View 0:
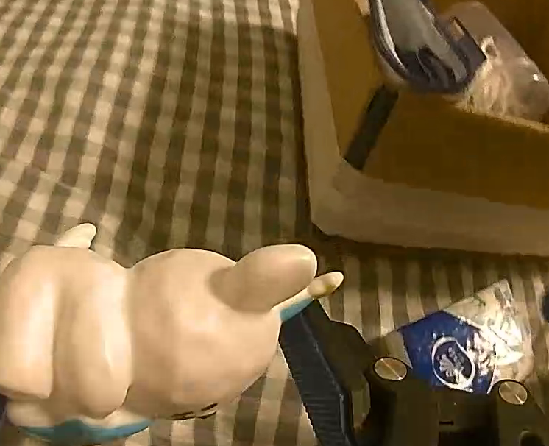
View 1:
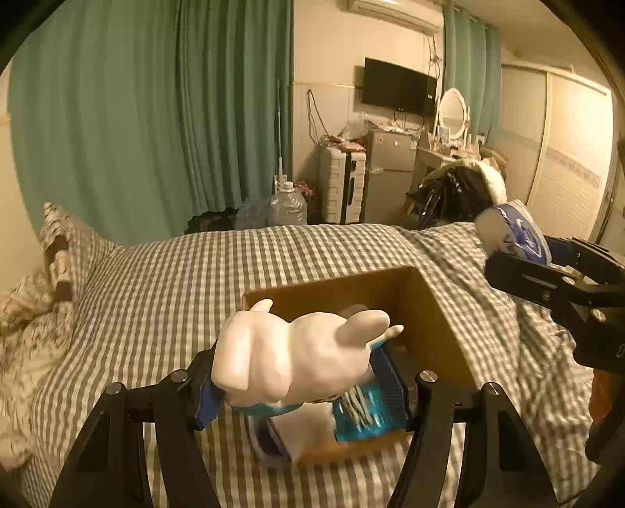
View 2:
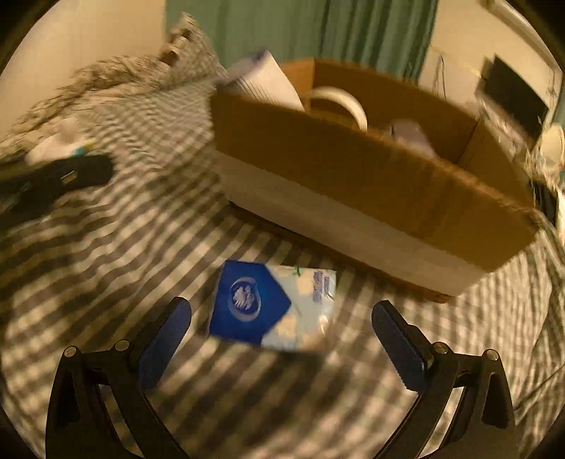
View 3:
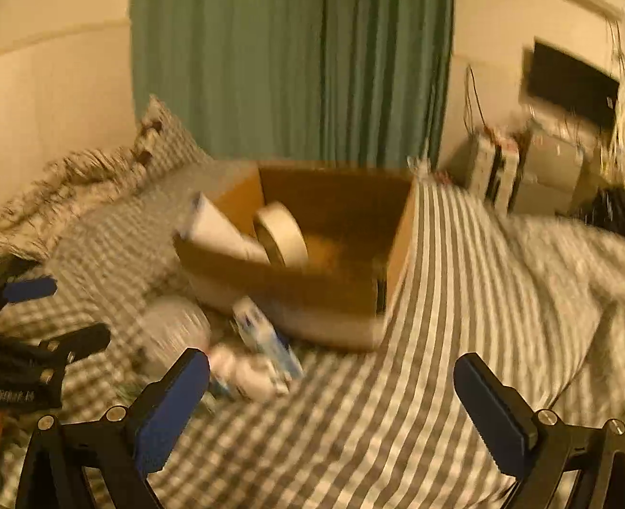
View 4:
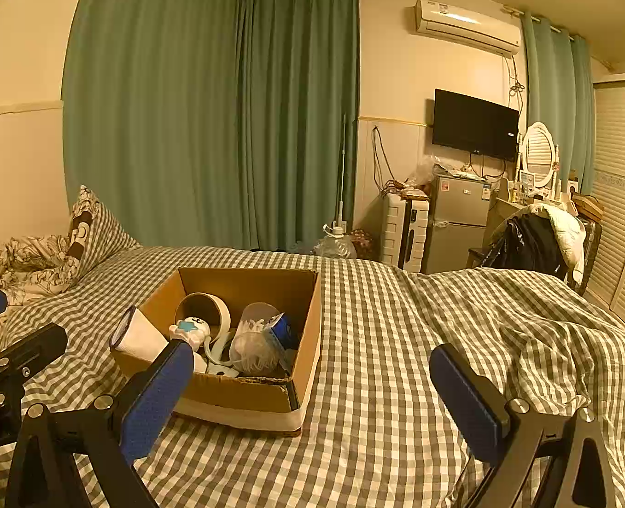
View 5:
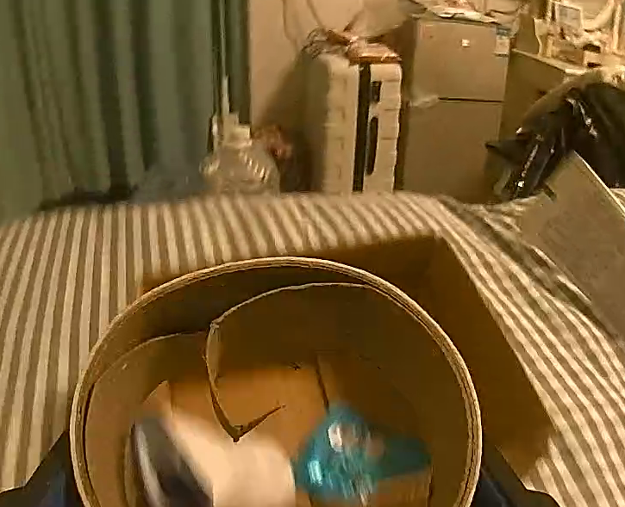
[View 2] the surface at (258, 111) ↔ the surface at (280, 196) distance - 5.4 centimeters
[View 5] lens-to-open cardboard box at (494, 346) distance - 30.5 centimeters
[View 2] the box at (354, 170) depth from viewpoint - 9.3 centimeters
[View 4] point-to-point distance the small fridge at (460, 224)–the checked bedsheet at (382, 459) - 173.4 centimeters
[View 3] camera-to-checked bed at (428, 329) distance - 28.6 centimeters
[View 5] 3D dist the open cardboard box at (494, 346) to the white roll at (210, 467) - 18.1 centimeters
